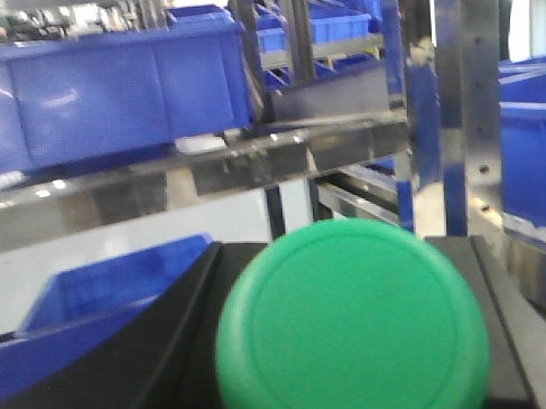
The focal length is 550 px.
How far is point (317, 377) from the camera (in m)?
0.074
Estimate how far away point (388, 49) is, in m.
0.555
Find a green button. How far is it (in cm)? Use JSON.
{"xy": [352, 328], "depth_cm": 7.8}
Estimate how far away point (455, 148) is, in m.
0.621
